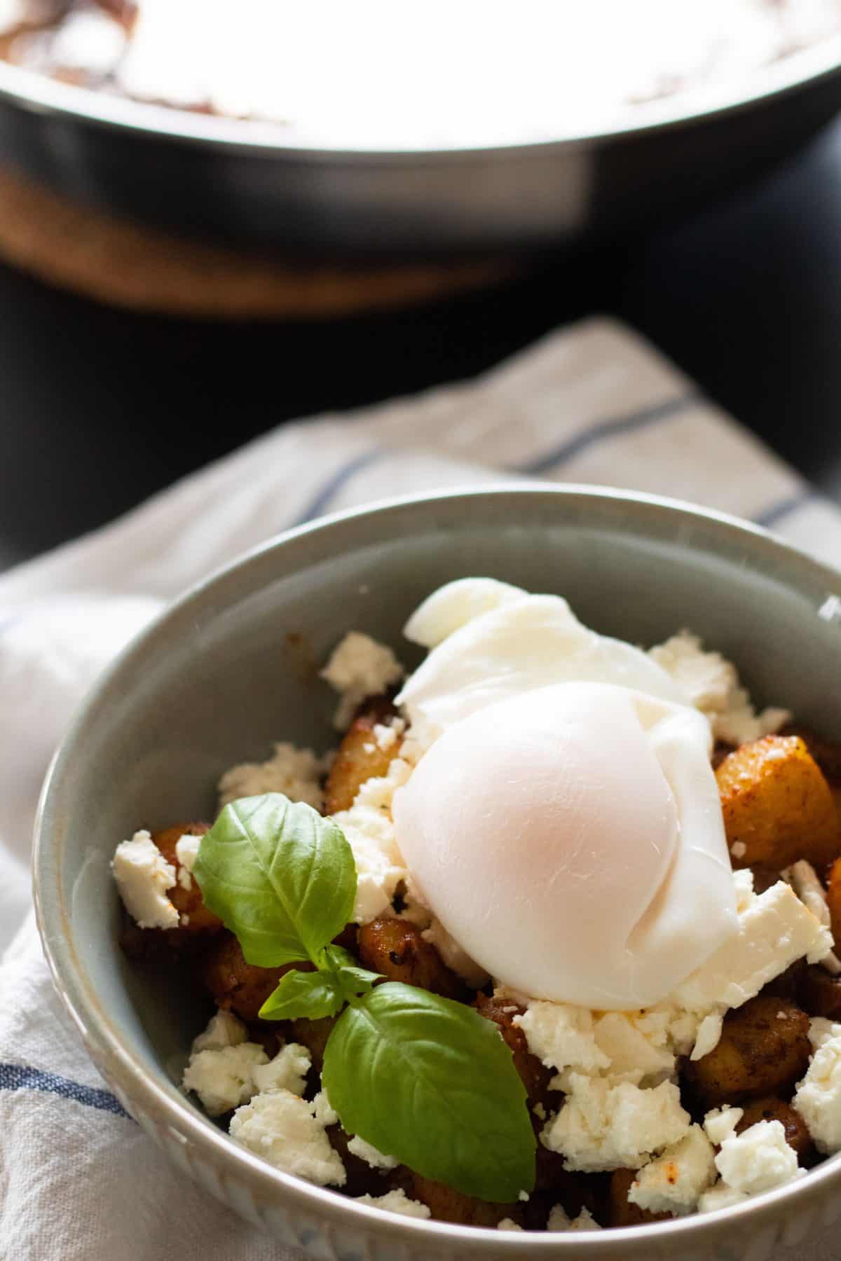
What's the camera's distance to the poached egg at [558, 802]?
Roughly 38.4 centimeters from the viewpoint.

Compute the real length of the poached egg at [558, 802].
It's about 8.2 centimeters long.

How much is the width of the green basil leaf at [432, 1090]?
I'd put it at 2.8 centimeters.

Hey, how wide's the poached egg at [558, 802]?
I'd say 5.9 centimeters.

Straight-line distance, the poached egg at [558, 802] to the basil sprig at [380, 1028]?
5.1 centimeters or so.

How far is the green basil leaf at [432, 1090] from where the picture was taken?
Approximately 35.8 centimeters.

